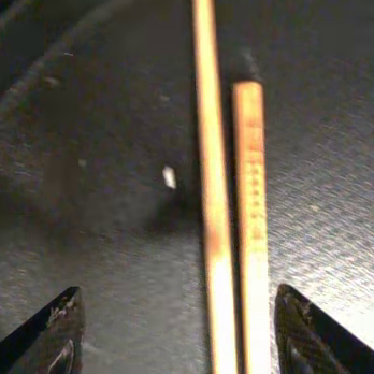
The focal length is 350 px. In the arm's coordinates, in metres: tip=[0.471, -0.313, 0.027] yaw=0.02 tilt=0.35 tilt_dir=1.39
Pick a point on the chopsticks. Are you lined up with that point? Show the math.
Chopsticks: at (211, 203)
Where the gripper would land: (174, 269)
Error right in the image ≈ 0.011 m
Error up in the image ≈ 0.024 m
Image right, in the arm's axes = (cos(yaw), sin(yaw)) = (cos(0.02), sin(0.02)) = (1.000, 0.020)
Image up, in the arm's axes = (-sin(yaw), cos(yaw)) = (-0.020, 1.000)
Move = error right * image right + error up * image up = 0.011 * (1.000, 0.020) + 0.024 * (-0.020, 1.000) = (0.011, 0.024) m
Target = tip + move = (0.471, -0.313) + (0.011, 0.024) = (0.482, -0.289) m
Distance to move = sqrt(0.011^2 + 0.024^2) = 0.026 m
Lined up (within 0.02 m)? 0.026 >= 0.02, so no
